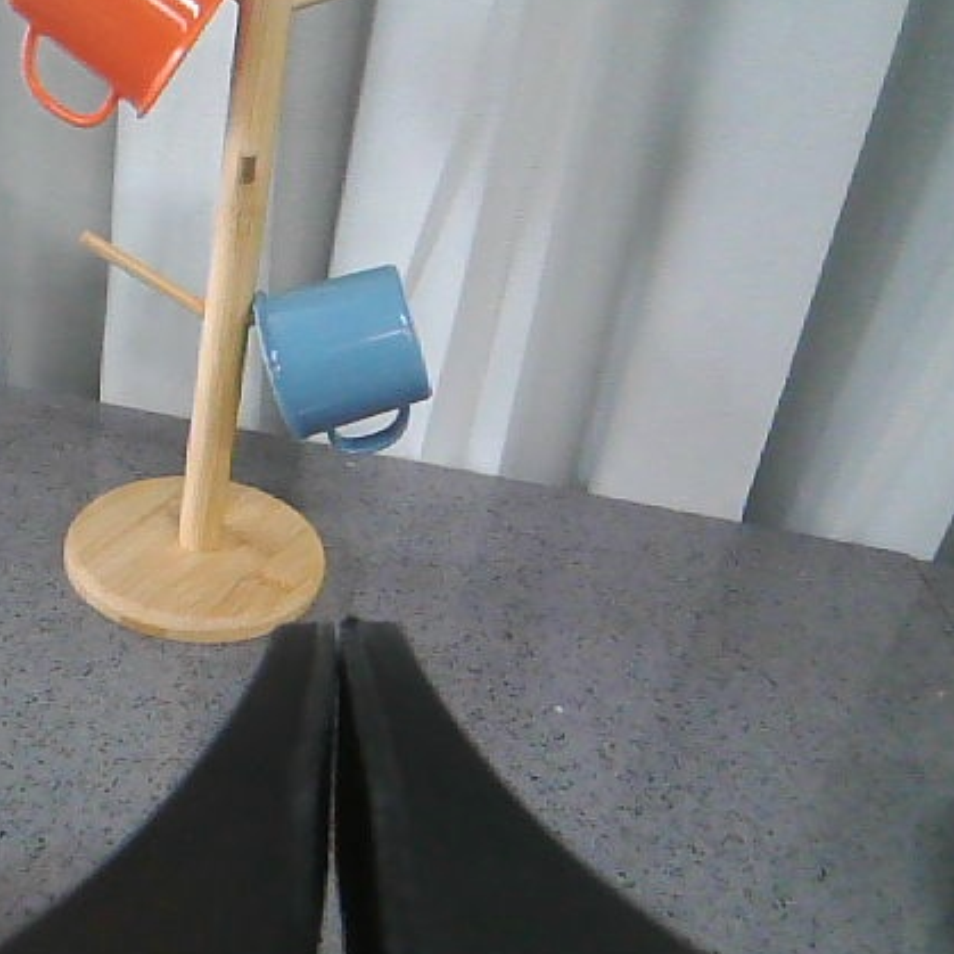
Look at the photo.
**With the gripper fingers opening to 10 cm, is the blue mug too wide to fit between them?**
No.

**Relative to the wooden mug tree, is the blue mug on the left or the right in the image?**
right

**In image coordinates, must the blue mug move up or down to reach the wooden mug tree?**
down

